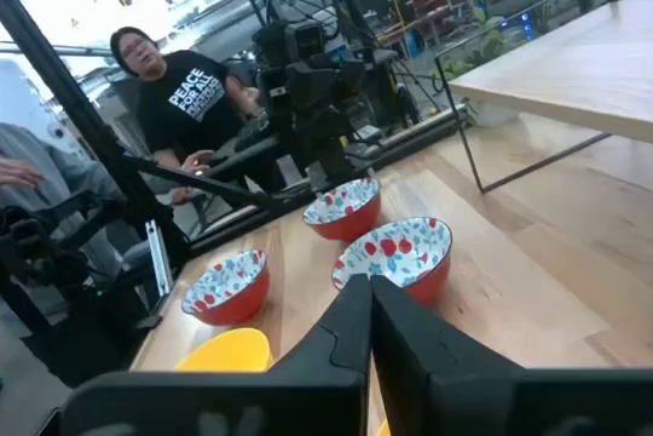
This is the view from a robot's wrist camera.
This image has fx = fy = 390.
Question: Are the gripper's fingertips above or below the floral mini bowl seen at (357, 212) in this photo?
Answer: below

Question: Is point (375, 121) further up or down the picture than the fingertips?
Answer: up

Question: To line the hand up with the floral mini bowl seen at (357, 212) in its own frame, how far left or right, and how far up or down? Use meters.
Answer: 0.023 right / 0.111 down

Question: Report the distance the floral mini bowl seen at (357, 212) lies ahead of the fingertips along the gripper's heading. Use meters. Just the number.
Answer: 0.376

